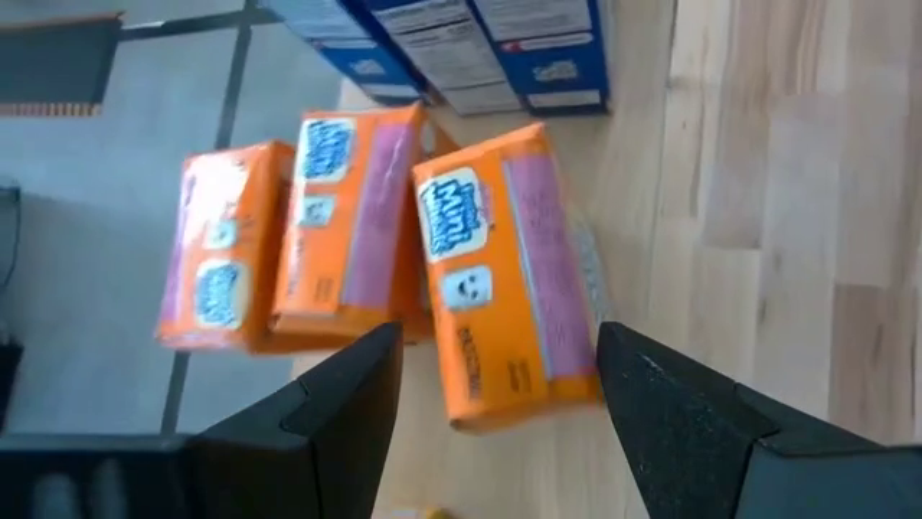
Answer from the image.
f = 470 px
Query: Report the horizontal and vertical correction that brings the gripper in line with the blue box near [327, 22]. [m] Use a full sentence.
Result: In its own frame, the gripper should go toward the blue box near [327, 22] by 0.068 m left and 0.084 m up.
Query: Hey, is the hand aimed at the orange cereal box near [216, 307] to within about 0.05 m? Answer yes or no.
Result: no
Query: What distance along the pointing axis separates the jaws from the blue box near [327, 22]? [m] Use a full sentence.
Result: Along the tool axis, the blue box near [327, 22] sits beyond the tool tip by 0.123 m.
